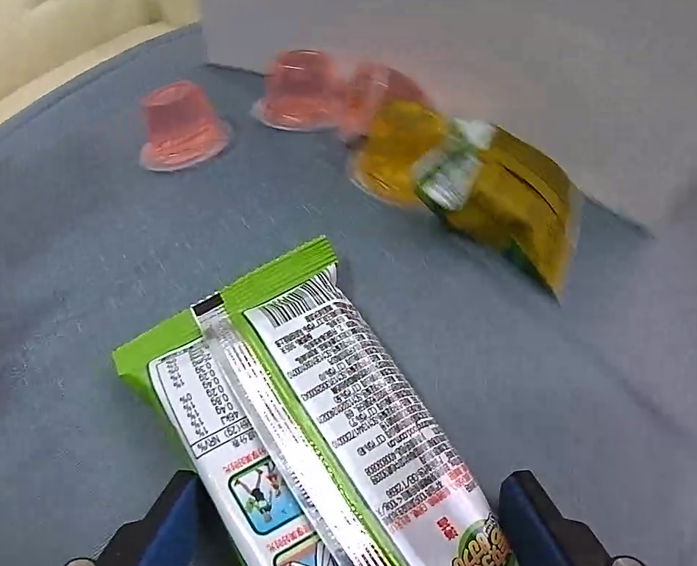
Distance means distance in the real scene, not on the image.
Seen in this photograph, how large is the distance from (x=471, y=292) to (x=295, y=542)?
10.0cm

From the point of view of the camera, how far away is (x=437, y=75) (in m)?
0.193

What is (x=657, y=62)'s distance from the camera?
12.6 cm

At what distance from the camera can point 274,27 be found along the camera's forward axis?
22.0 centimetres

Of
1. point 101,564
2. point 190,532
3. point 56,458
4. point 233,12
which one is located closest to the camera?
point 101,564

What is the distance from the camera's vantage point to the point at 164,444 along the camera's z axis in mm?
120

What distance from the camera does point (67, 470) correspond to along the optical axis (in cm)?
11.3

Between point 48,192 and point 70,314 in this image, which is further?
point 48,192

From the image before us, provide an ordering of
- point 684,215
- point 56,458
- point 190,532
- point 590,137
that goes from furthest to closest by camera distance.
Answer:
point 684,215 > point 590,137 > point 56,458 > point 190,532

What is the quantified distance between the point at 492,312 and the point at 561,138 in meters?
0.092

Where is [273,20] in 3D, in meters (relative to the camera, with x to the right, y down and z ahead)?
(-0.040, -0.146, 0.218)

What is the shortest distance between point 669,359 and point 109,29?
136.5 centimetres

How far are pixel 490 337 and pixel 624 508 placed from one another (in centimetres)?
7.1

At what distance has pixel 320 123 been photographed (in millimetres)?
211

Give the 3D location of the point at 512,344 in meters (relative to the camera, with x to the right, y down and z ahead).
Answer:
(0.053, 0.019, 0.140)

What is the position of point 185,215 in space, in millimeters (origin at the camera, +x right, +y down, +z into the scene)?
(-65, -29, 175)

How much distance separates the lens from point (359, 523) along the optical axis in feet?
0.310

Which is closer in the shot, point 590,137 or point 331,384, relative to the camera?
point 331,384

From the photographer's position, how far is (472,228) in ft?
0.531

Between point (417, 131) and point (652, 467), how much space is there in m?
0.147

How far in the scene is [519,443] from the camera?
12.0 cm

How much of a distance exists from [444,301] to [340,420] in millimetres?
60

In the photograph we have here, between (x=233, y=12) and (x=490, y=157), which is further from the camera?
(x=233, y=12)
